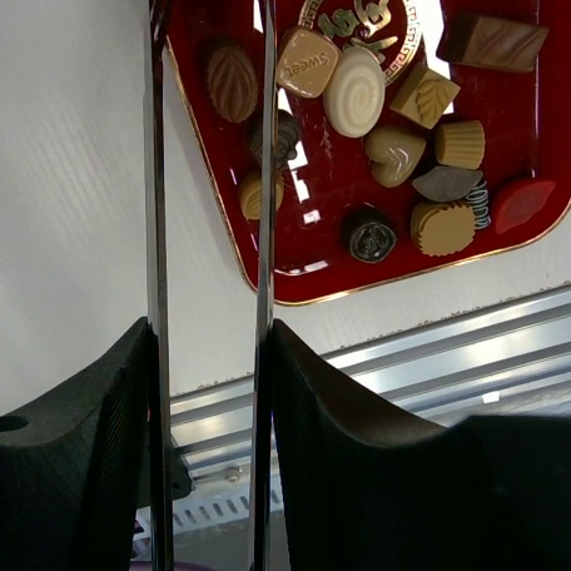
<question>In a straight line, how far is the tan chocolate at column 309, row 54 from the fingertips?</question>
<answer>5.3 inches.</answer>
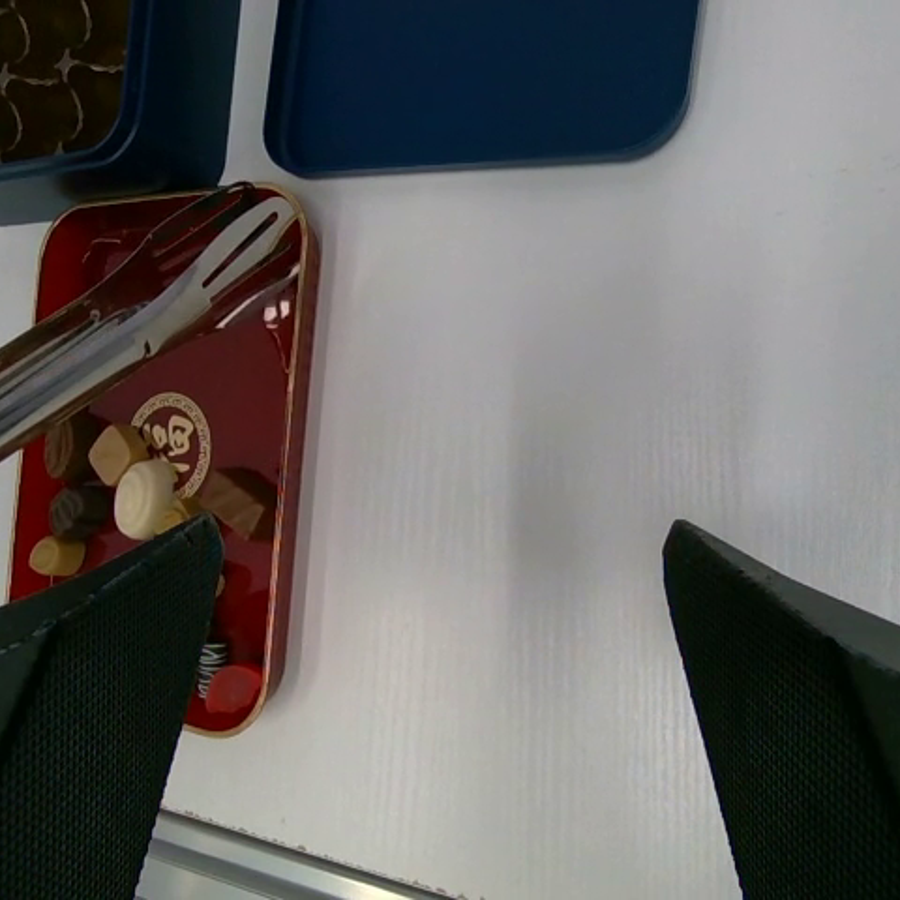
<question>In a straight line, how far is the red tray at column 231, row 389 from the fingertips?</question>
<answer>8.6 inches.</answer>
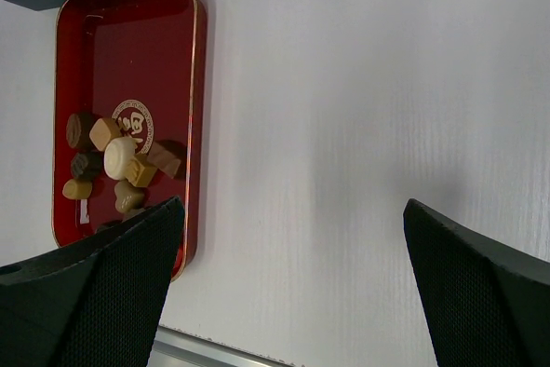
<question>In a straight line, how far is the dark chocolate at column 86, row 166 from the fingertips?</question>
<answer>10.2 inches.</answer>
